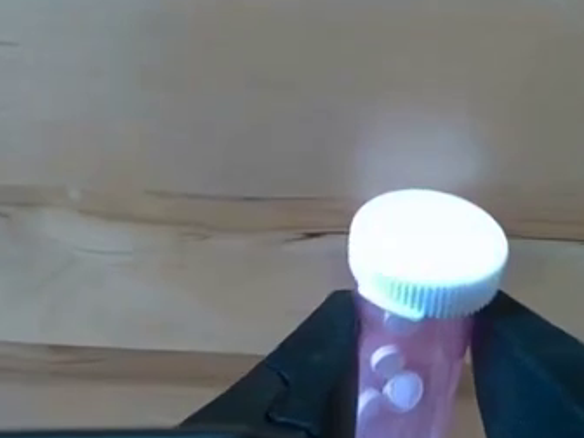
As the crow flies, the point at (581, 54) to the pink bottle seen at (411, 357) is 2.3 in.
From the point at (190, 374) to the point at (152, 218) it is 1.8 in.
Of the pink bottle seen at (411, 357) and the point at (152, 218), the more remote from the camera is the point at (152, 218).
